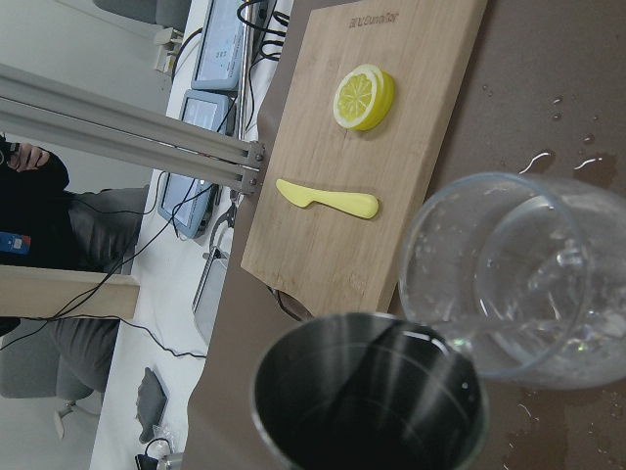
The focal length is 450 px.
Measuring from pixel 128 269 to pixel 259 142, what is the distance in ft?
2.721

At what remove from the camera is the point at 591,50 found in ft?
1.014

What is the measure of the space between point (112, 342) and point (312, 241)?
1.088m

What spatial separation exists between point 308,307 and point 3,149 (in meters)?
0.997

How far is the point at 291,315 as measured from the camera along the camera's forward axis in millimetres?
515

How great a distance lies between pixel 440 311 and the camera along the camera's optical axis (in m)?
0.176

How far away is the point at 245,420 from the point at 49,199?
1154 millimetres

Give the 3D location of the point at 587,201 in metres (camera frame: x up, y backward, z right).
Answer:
(0.012, -0.154, 0.093)

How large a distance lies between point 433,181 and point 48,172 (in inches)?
52.71

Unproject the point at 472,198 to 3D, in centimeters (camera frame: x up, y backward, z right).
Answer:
(1.4, -15.9, 5.6)

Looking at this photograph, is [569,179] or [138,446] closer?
[569,179]

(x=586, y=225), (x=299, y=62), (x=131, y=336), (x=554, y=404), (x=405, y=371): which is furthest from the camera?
(x=131, y=336)

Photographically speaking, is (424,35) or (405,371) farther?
(424,35)

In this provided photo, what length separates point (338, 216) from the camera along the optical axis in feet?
1.498

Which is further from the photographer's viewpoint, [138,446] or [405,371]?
[138,446]

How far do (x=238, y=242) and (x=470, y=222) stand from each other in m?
0.487

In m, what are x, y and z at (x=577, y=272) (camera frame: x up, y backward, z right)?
(-0.013, -0.165, 0.096)

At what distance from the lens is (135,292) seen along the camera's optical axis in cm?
118.3

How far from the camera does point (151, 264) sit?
114.9 centimetres

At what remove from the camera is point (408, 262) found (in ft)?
0.554

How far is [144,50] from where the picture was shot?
89.23 inches

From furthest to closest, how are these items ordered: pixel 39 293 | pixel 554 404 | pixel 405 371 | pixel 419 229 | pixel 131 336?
1. pixel 131 336
2. pixel 39 293
3. pixel 554 404
4. pixel 405 371
5. pixel 419 229

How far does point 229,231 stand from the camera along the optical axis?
85.2 centimetres
